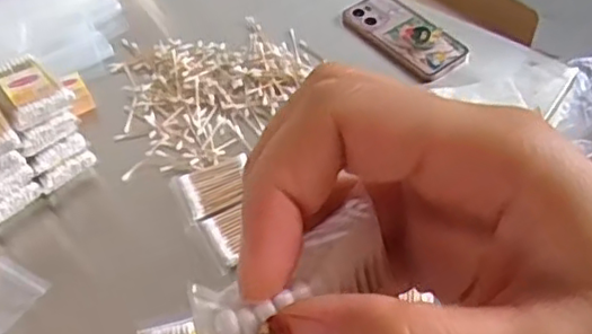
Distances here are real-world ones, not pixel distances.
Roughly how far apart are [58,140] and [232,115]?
188mm

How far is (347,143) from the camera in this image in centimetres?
15.5

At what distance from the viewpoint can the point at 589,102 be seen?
122.3cm

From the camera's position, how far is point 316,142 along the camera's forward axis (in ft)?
0.503

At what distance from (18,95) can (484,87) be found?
509 mm

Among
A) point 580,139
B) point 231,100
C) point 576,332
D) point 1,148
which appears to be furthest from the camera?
point 580,139

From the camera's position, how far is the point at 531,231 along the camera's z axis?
0.491 ft

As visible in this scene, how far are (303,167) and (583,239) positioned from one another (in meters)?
0.061

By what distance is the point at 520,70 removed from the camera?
2.744ft

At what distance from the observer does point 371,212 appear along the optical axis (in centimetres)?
18.2

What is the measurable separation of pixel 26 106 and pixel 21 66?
0.054 m

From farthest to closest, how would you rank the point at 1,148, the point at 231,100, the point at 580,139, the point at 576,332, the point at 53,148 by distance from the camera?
the point at 580,139 > the point at 231,100 > the point at 53,148 > the point at 1,148 > the point at 576,332

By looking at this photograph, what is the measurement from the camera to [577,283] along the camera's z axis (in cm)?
14.3

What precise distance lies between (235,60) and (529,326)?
744 millimetres

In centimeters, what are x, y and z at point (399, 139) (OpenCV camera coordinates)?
(2.3, -0.6, 15.3)

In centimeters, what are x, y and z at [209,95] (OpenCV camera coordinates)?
(-9.8, -8.1, 82.2)

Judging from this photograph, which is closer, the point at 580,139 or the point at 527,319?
the point at 527,319

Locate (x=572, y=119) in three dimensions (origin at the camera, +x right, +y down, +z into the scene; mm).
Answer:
(487, -85, 1222)

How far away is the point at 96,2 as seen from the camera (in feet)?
3.006

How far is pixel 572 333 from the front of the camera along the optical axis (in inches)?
5.46

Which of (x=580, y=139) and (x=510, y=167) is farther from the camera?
(x=580, y=139)

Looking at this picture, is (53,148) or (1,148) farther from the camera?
(53,148)

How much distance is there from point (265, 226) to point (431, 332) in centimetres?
4.2
